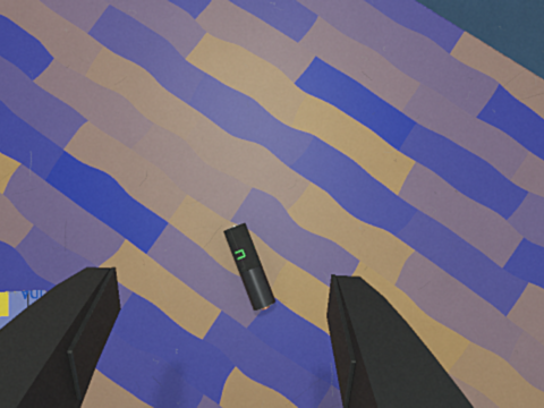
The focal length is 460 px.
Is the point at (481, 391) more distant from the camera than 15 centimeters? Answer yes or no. Yes
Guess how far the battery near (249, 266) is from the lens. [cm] 26.6 centimeters
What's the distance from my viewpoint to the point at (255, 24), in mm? 296 millimeters
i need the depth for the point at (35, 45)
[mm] 293 millimeters
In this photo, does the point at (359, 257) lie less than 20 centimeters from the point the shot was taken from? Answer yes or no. No
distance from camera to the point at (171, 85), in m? 0.292 meters
